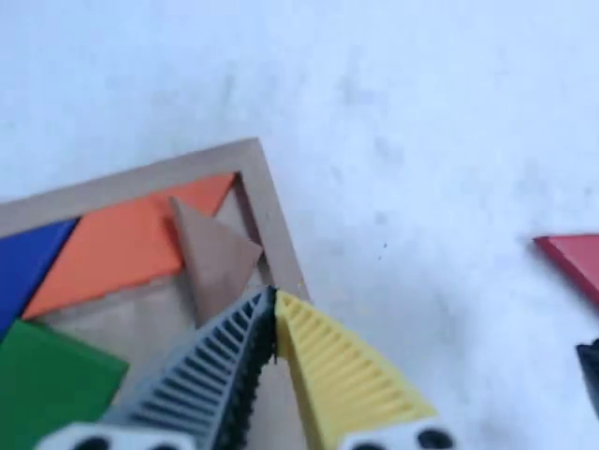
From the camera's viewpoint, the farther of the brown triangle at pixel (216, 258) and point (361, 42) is point (361, 42).
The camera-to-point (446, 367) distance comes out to 6 inches.
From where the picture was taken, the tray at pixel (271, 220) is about 6 inches away.
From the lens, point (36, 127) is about 6 inches away.
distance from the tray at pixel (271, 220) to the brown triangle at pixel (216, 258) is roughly 1 inch
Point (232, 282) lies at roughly 6 inches from the camera.
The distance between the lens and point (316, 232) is 6 inches.
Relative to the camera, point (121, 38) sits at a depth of 6 inches.
